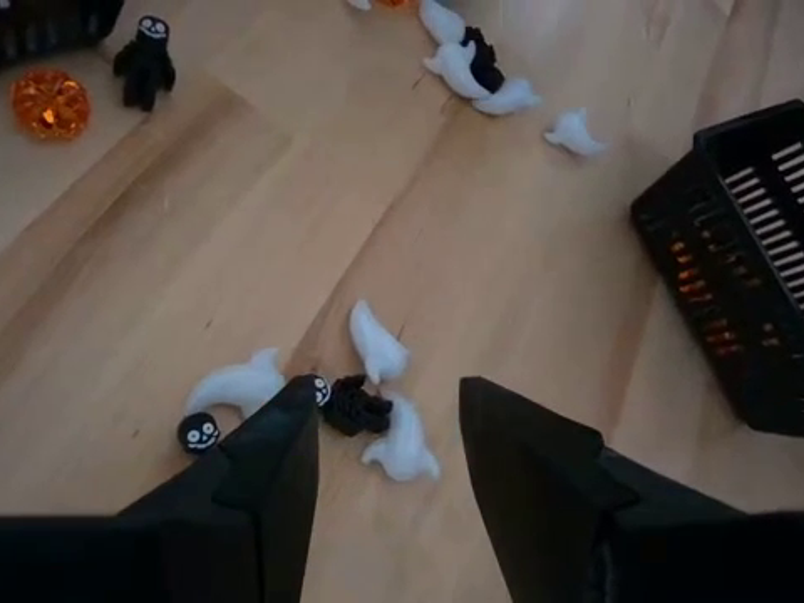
Input: If the arm adds an item to the right end of the row formed by the white ghost seen at (x=247, y=384) and the orange pumpkin trinket seen at (x=49, y=97), which one does it go next to, the white ghost seen at (x=247, y=384) or the orange pumpkin trinket seen at (x=49, y=97)?
Output: The white ghost
Input: If each object's y is its pixel distance from the top edge of the image, which is farther from zero, the white ghost seen at (x=247, y=384) or the orange pumpkin trinket seen at (x=49, y=97)?
Output: The white ghost
Input: For someone facing the lens head-on, which arm, right or left, would have to reach across their body to touch the white ghost seen at (x=247, y=384)?
Output: Left
Input: Would the orange pumpkin trinket seen at (x=49, y=97) appear on the left or right if this photo were shown unmirrored?
Output: Left
